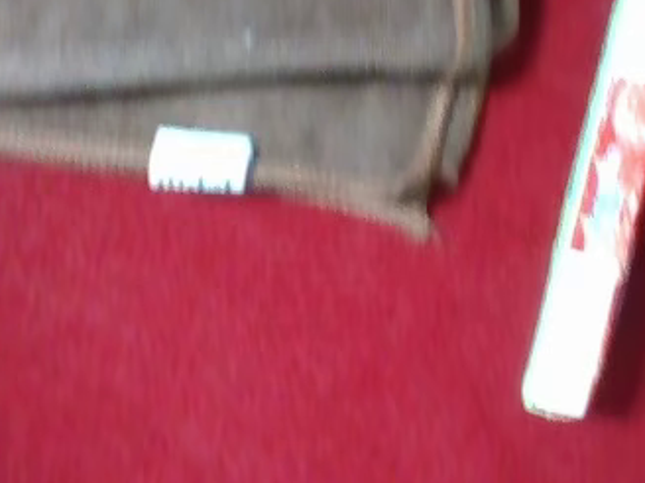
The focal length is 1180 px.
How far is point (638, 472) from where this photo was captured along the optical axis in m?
0.312

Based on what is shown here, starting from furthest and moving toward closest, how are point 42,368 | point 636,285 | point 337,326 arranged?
point 42,368 → point 337,326 → point 636,285

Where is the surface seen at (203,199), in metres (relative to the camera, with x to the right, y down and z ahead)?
(-0.034, -0.012, 0.337)

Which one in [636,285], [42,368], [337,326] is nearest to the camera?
[636,285]

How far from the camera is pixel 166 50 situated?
0.302 meters

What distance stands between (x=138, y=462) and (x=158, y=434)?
10 millimetres

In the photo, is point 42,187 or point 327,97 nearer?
point 327,97

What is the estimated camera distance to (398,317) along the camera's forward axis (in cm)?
32.5

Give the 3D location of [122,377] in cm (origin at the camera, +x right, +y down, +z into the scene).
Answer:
(-5.8, 3.9, 34.9)

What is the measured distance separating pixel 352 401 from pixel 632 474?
78mm

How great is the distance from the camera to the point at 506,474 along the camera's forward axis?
0.322 m

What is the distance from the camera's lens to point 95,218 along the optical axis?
34.6 cm

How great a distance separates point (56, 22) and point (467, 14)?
0.107 meters

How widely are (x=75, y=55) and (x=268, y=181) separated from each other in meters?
0.059

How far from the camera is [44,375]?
14.01 inches

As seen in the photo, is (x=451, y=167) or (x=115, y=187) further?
(x=115, y=187)

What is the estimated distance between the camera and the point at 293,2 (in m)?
0.293

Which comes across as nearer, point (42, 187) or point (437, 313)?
point (437, 313)

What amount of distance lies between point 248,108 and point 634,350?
12.0 cm

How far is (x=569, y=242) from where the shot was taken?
0.281m

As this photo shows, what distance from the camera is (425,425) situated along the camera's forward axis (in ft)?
1.071

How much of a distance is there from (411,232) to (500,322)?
1.34 inches

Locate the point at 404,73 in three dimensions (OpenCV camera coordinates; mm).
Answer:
(21, -44, 304)
